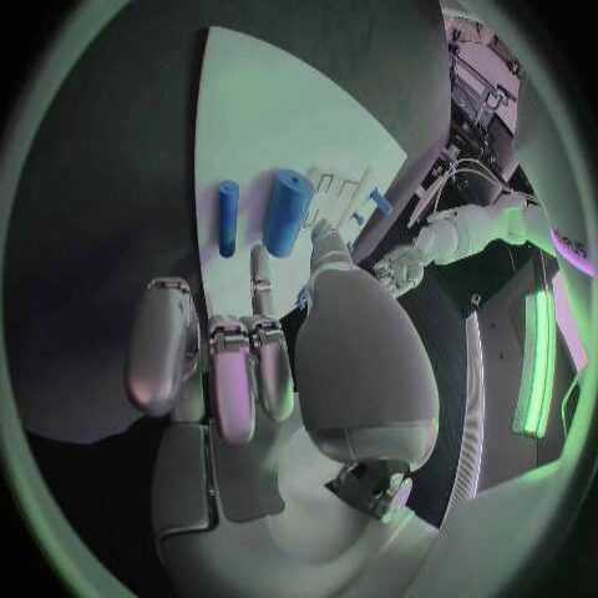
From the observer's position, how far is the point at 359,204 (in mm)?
266

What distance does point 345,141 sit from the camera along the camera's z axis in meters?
0.138

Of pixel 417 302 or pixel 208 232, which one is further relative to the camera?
pixel 417 302

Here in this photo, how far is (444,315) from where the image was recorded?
4.866 feet

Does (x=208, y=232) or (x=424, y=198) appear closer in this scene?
(x=208, y=232)

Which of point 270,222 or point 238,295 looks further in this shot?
point 238,295

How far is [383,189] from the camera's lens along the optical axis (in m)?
0.292

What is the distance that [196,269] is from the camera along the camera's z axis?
13.2 cm

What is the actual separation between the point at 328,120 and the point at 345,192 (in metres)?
0.103

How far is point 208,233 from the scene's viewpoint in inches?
4.50

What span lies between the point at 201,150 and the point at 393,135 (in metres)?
0.259

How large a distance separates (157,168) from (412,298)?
1.774 m

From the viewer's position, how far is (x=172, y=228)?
9.3 centimetres

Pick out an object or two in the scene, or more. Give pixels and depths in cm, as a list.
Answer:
- thick blue cylinder (280, 212): 12.5 cm
- thin blue cylinder (228, 218): 10.2 cm

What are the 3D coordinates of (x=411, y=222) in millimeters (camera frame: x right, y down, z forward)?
(1212, -626, 1452)

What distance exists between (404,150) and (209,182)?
0.347 meters

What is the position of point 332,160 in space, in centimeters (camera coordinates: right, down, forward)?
(3.7, -11.0, 14.6)

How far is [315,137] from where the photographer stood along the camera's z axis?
0.116 m
